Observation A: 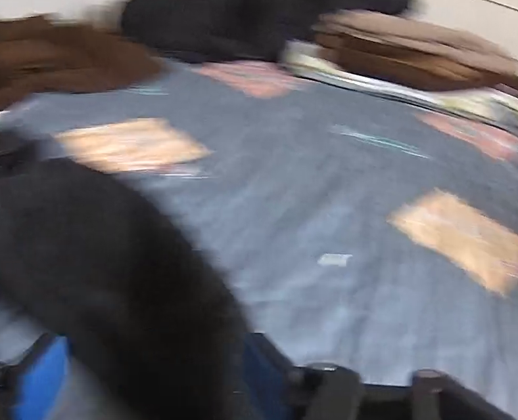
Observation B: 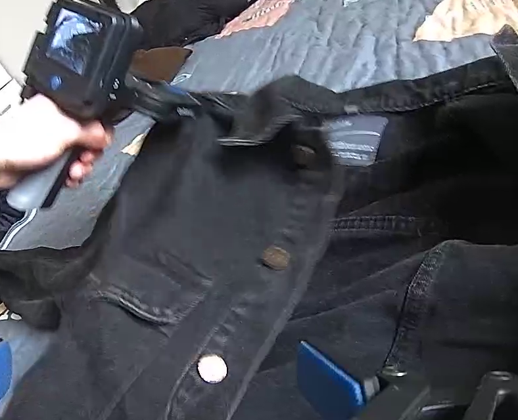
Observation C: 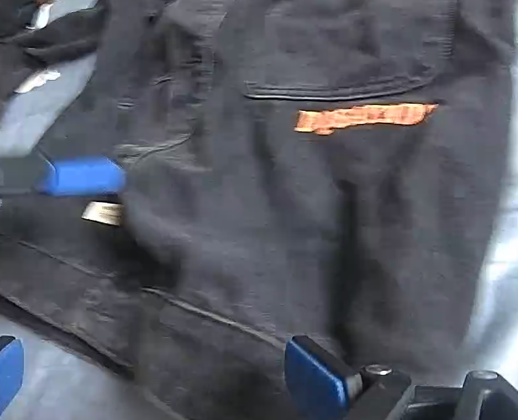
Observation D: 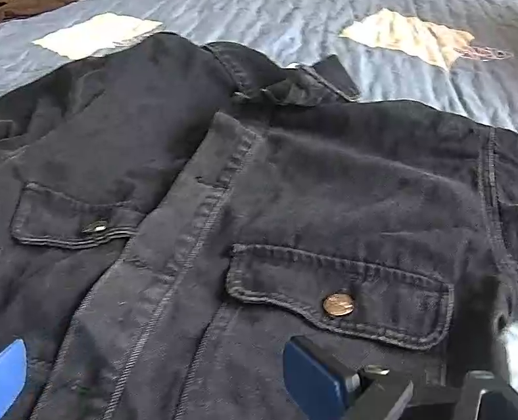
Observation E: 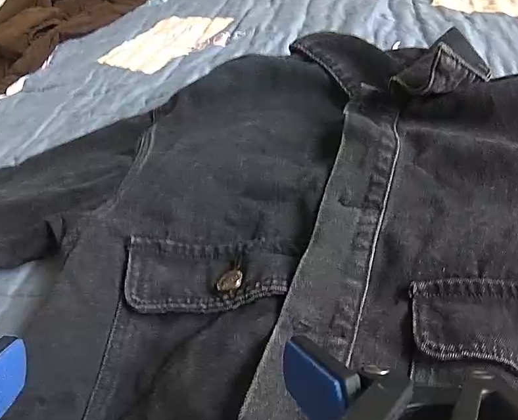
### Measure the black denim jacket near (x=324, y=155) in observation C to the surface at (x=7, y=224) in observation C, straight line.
10.7 inches.

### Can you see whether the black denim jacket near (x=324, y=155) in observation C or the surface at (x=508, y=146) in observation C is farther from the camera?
The black denim jacket near (x=324, y=155) in observation C.

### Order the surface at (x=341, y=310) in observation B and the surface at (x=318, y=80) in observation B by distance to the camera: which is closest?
The surface at (x=341, y=310) in observation B.

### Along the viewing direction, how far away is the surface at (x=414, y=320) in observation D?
11.7 inches.

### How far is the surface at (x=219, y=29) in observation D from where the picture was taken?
29.5 inches.

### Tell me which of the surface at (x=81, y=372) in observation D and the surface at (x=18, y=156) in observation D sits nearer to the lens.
The surface at (x=81, y=372) in observation D.

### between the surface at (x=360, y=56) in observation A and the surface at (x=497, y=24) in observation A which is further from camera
The surface at (x=497, y=24) in observation A.

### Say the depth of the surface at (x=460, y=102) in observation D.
21.2 inches.

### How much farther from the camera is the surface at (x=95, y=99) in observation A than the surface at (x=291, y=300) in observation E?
25.4 inches.

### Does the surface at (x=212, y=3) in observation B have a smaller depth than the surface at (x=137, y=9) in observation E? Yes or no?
No.

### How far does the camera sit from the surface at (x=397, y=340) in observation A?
18.0 inches.

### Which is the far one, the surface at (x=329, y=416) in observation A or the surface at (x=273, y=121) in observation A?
The surface at (x=273, y=121) in observation A.

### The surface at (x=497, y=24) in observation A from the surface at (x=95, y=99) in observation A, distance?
48.8 inches.

